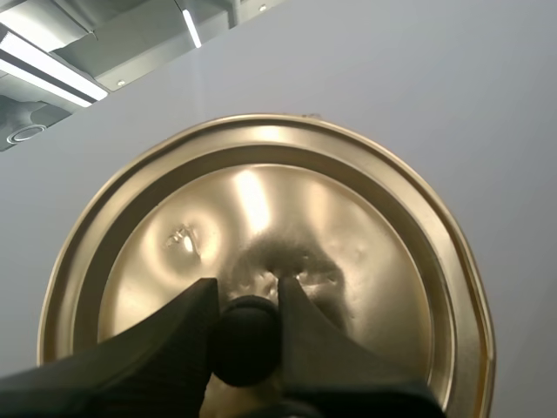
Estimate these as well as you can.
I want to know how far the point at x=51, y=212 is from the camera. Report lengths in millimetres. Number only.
365
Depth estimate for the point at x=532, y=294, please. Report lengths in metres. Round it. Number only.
0.42
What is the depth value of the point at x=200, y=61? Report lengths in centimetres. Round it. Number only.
36
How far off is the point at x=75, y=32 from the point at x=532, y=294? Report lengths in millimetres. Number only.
3070
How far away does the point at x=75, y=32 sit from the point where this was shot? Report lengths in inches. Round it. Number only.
96
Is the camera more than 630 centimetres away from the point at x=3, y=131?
no
